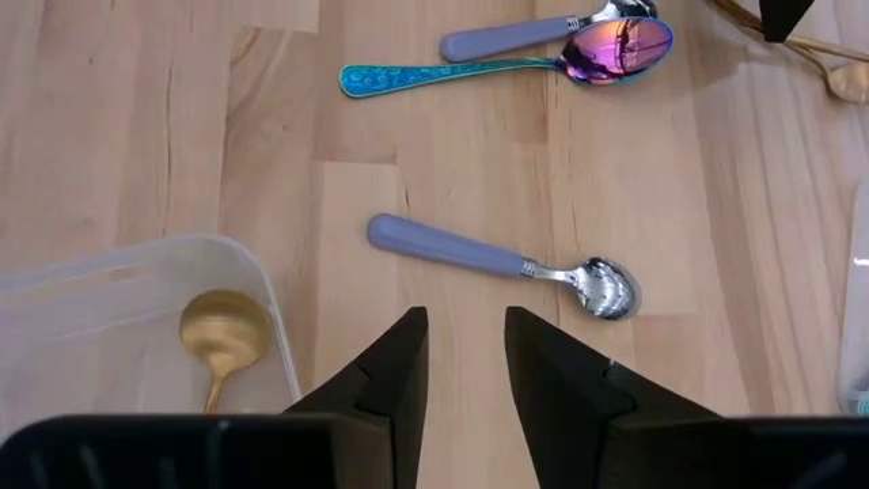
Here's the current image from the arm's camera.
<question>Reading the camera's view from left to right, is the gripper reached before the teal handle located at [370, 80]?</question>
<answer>no</answer>
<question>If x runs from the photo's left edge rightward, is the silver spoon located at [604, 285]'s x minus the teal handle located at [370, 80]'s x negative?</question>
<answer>no</answer>
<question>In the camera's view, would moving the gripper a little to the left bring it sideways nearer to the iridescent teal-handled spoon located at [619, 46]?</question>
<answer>no</answer>
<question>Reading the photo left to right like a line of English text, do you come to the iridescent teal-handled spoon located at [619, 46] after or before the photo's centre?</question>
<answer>after</answer>
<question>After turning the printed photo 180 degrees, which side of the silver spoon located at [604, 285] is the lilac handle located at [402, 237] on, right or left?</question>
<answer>right</answer>
